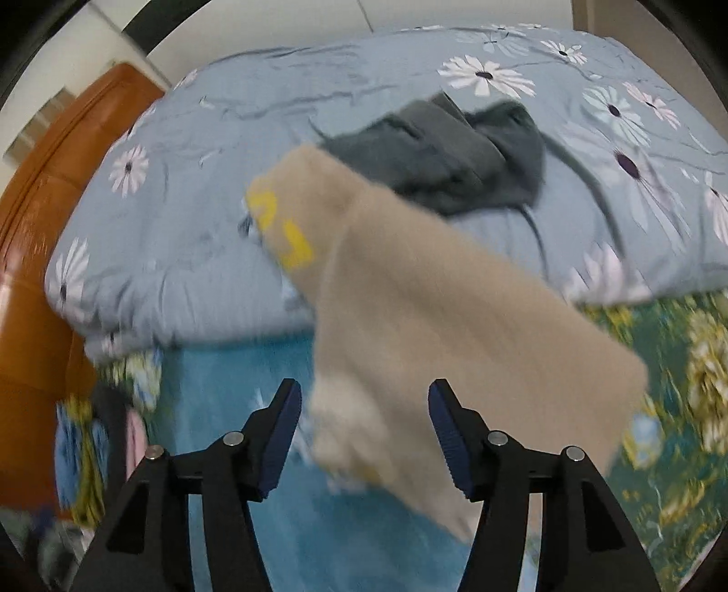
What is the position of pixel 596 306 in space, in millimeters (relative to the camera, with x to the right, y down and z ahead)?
(250, -5, 224)

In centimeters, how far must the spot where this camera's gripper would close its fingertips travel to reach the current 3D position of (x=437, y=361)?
8.8

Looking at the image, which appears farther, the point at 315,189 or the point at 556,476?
the point at 315,189

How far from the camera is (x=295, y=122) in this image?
1.590 feet

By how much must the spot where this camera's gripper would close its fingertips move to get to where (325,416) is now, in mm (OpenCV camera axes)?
(-40, 67, 131)

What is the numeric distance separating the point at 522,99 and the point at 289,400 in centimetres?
53.6

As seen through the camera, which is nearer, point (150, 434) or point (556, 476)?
point (556, 476)

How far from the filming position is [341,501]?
24.3cm

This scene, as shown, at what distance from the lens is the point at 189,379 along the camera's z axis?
0.38m

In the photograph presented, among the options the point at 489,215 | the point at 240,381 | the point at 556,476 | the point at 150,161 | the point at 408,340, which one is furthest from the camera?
the point at 150,161

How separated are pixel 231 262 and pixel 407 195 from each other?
0.25m

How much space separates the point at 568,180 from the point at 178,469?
15.93 inches

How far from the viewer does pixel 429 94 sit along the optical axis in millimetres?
396

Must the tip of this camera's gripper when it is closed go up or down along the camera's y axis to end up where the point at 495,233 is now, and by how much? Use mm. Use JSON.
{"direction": "up", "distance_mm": 118}

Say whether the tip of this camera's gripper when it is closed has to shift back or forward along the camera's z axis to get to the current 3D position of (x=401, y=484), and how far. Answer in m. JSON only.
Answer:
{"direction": "forward", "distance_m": 0.096}

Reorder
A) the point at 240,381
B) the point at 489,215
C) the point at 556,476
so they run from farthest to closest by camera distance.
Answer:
1. the point at 240,381
2. the point at 489,215
3. the point at 556,476

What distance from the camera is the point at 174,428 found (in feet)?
1.19

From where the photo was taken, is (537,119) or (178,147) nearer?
(537,119)

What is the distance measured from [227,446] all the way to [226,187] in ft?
1.73

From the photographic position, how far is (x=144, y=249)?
0.41 metres

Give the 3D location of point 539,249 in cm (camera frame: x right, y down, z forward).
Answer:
(18.1, -6.4, 24.3)

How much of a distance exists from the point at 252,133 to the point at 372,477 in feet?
2.23

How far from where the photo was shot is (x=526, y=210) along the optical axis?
0.25m

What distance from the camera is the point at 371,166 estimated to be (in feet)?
0.90

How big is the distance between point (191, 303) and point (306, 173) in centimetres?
26.7

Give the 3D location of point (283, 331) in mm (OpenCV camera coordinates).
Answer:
(-102, 25, 338)

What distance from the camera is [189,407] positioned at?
36.2 cm
